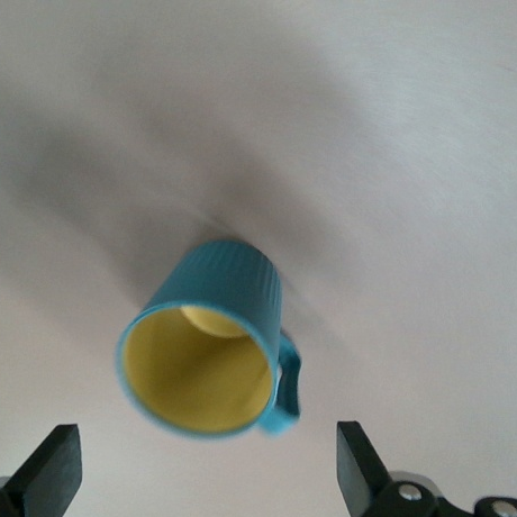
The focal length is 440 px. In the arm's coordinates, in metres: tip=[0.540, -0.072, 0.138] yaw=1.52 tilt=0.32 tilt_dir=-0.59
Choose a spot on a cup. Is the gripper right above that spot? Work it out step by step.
Cup: at (208, 364)
Going straight down, the gripper lands at: (254, 279)
Gap right in the picture ~ -0.024 m
Gap up in the picture ~ -0.042 m
Picture right, in the arm's axes = (cos(yaw), sin(yaw)) = (cos(1.52), sin(1.52)) = (0.051, 0.999)
Picture up, in the arm's axes = (-sin(yaw), cos(yaw)) = (-0.999, 0.051)
Move = gap right * picture right + gap up * picture up = -0.024 * (0.051, 0.999) + (-0.042) * (-0.999, 0.051) = (0.041, -0.026) m
Target = tip + move = (0.540, -0.072) + (0.041, -0.026) = (0.581, -0.098) m
Distance to move = sqrt(0.041**2 + (-0.026)**2) = 0.049 m
Lined up (within 0.02 m)? 0.049 >= 0.02, so no
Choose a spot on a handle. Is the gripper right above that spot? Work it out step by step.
Handle: at (283, 416)
Going straight down, the gripper lands at: (254, 279)
Gap right in the picture ~ 0.026 m
Gap up in the picture ~ -0.043 m
Picture right, in the arm's axes = (cos(yaw), sin(yaw)) = (cos(1.52), sin(1.52)) = (0.051, 0.999)
Picture up, in the arm's axes = (-sin(yaw), cos(yaw)) = (-0.999, 0.051)
Move = gap right * picture right + gap up * picture up = 0.026 * (0.051, 0.999) + (-0.043) * (-0.999, 0.051) = (0.044, 0.024) m
Target = tip + move = (0.540, -0.072) + (0.044, 0.024) = (0.584, -0.048) m
Distance to move = sqrt(0.044**2 + 0.024**2) = 0.050 m
Lined up (within 0.02 m)? 0.050 >= 0.02, so no
